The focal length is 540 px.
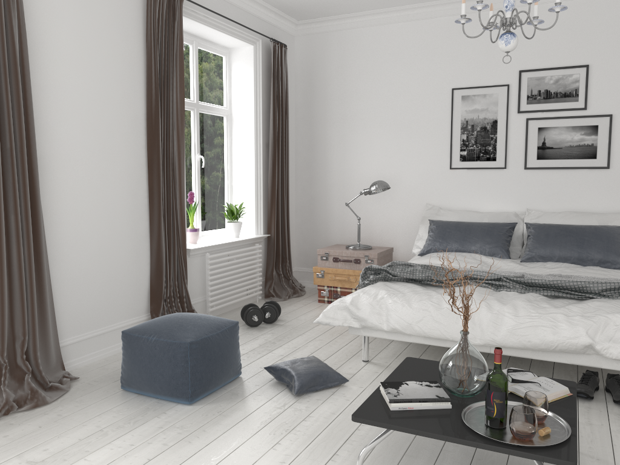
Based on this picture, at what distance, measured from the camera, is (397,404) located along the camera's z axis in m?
2.20

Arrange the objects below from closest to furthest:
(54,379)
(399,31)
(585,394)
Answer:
1. (585,394)
2. (54,379)
3. (399,31)

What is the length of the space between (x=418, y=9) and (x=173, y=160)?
119 inches

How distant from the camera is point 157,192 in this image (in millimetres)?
4126

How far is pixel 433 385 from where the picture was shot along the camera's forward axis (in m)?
2.36

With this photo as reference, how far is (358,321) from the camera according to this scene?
357cm

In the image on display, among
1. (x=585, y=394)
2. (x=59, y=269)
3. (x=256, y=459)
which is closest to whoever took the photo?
(x=256, y=459)

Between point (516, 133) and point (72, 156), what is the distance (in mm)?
3958

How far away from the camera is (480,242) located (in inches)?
189

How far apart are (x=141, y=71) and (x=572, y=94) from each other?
380 centimetres

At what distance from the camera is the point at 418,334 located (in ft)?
11.1

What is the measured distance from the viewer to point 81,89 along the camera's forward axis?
354 cm

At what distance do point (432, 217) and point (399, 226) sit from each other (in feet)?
1.67

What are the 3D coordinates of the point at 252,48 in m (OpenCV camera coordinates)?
(-0.59, -1.87, 5.46)

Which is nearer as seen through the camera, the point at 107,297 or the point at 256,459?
the point at 256,459

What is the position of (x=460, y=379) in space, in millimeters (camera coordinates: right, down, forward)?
(632, 620, 2257)

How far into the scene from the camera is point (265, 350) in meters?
3.97

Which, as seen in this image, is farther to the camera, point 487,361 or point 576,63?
point 576,63

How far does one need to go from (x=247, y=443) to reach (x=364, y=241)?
3657mm

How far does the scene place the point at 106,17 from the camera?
12.2 feet

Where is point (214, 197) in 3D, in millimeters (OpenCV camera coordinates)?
(-982, -356, 5496)

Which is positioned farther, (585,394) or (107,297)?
(107,297)

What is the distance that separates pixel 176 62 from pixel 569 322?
132 inches
